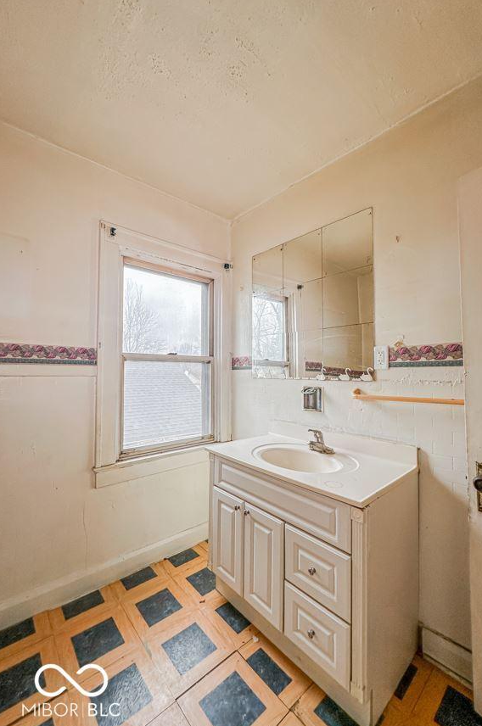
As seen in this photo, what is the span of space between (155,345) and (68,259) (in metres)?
0.63

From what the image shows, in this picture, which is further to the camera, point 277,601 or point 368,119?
point 368,119

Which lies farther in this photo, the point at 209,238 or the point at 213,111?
the point at 209,238

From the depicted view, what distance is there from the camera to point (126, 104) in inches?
49.1

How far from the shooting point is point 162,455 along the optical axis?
5.84 feet

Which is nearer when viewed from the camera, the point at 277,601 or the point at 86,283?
the point at 277,601

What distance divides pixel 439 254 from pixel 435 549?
46.6 inches

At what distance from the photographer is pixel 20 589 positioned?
134cm

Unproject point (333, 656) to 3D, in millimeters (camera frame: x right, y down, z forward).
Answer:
(298, 944, 930)

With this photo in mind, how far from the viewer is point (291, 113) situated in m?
1.28

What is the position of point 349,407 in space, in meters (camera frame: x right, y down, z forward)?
(0.54, 0.22, 1.46)

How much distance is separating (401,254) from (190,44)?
3.64ft

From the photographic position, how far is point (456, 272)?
3.77 feet

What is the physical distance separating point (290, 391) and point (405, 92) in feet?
4.66

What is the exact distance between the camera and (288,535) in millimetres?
1092

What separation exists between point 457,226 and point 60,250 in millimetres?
1765

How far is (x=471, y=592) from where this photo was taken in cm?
97

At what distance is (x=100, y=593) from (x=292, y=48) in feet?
8.11

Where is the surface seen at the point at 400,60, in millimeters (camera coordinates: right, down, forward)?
(574, -1084, 1062)

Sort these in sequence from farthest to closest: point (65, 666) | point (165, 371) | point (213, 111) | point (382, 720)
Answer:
1. point (165, 371)
2. point (213, 111)
3. point (65, 666)
4. point (382, 720)

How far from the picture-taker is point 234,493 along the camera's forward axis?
4.36ft

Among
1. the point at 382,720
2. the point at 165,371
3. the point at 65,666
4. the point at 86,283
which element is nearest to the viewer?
the point at 382,720

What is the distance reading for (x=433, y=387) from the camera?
3.91 ft
